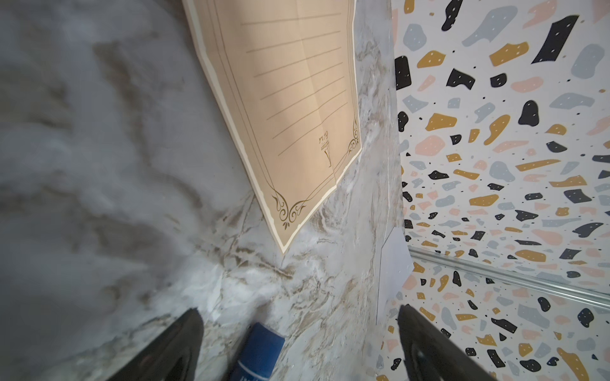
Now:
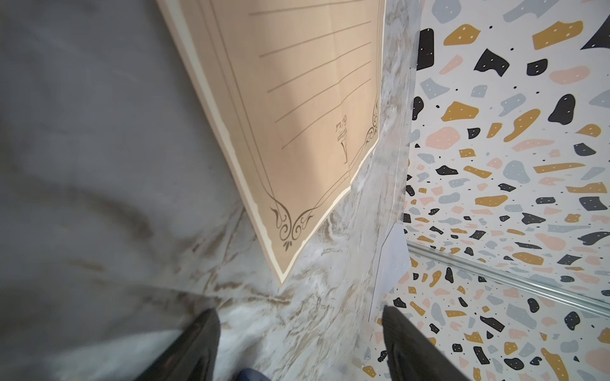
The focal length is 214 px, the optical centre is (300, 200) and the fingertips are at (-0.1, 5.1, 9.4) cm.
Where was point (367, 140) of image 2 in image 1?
[350, 149]
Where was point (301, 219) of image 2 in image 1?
[295, 207]
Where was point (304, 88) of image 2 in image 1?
[293, 114]
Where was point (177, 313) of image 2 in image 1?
[214, 261]
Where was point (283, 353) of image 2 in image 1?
[289, 323]
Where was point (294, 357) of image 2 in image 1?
[299, 331]
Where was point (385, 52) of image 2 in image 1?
[360, 81]
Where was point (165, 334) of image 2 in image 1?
[207, 274]
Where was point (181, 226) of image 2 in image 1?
[217, 202]
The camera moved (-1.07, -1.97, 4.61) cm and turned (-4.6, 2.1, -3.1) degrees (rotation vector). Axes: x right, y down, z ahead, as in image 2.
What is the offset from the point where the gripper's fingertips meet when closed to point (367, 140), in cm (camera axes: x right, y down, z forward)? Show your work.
Match in image 1: (350, 149)
Lens distortion: small
With the camera's turn undone = (350, 149) rotated by (4.6, -2.1, 3.1) degrees = (346, 134)
Shift in x = 346 - 367 = -21 px
Pixels from centre = 346 - 300 = 46 px
Depth = (focal length * move right - pixels from centre * move ahead) / shift = (214 * (-1.07) - 46 * 4.61) / (-21) = (-228.98 - 212.06) / (-21) = -441.04 / (-21) = 21.0 cm
Right of the camera ~ 6.6 cm
Down from the camera ~ -5.6 cm
From the fingertips = (right, down, depth) - fingertips = (6.6, -5.6, 21.0) - (-0.1, 5.1, 9.4) = (6.7, -10.7, 11.6) cm
If I closed now, would that point be between the fingertips? no
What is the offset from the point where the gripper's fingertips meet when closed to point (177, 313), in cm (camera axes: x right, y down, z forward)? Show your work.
Match in image 1: (214, 261)
Lens distortion: small
With the camera's turn undone = (214, 261) rotated by (4.6, -2.1, 3.1) degrees = (204, 239)
Shift in y = 239 - 313 = -74 px
Pixels from centre = 239 - 200 = 39 px
Depth = (focal length * move down - pixels from centre * move ahead) / shift = (214 * (-1.97) - 39 * 4.61) / (-74) = (-421.58 - 179.79) / (-74) = -601.37 / (-74) = 8.1 cm
Right of the camera ~ -4.7 cm
Down from the camera ~ 4.0 cm
From the fingertips = (right, down, depth) - fingertips = (-4.7, 4.0, 8.1) - (-0.1, 5.1, 9.4) = (-4.6, -1.1, -1.3) cm
If I closed now, would that point be between the fingertips? maybe
